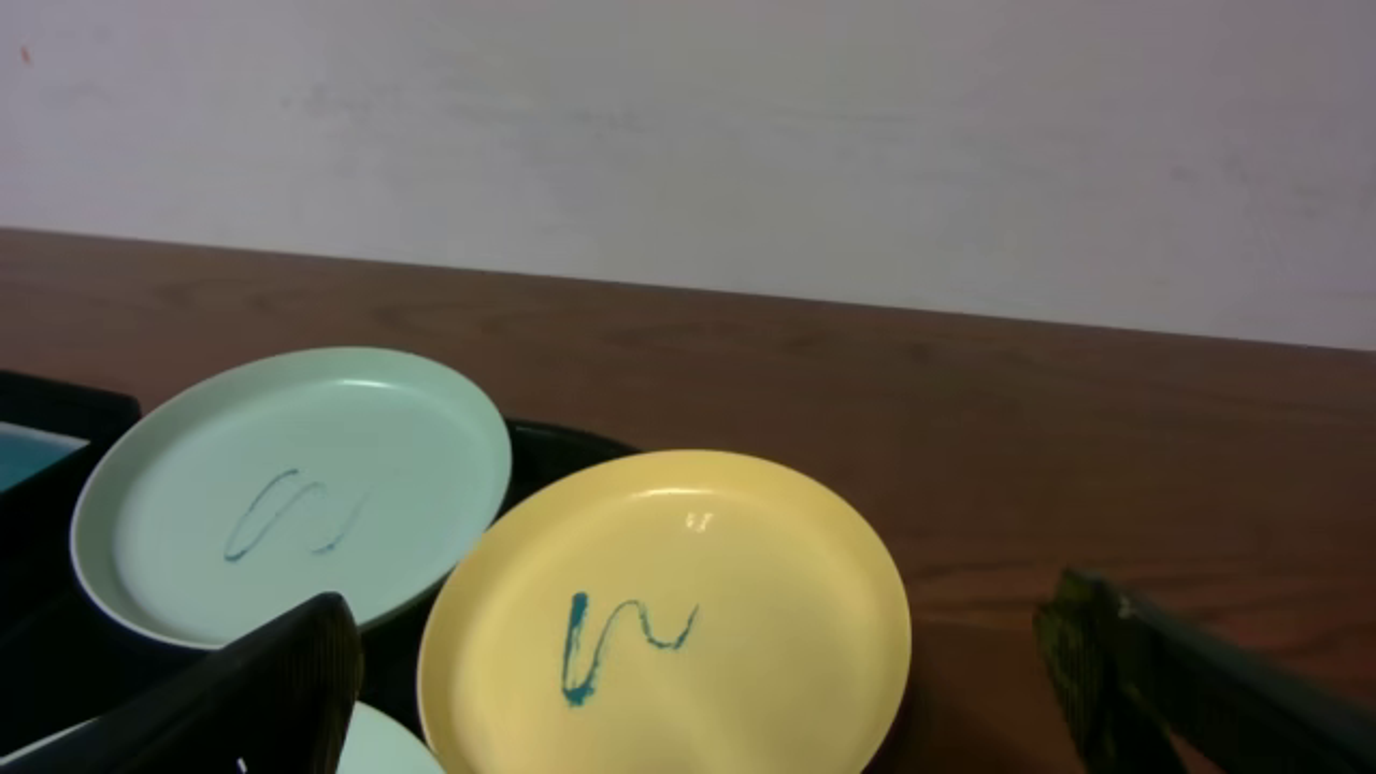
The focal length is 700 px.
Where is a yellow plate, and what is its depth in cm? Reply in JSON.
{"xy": [667, 613], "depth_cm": 28.5}
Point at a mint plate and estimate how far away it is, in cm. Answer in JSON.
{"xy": [291, 495], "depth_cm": 33.5}
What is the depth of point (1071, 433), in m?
0.446
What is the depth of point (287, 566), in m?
0.303
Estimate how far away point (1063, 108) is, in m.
0.513
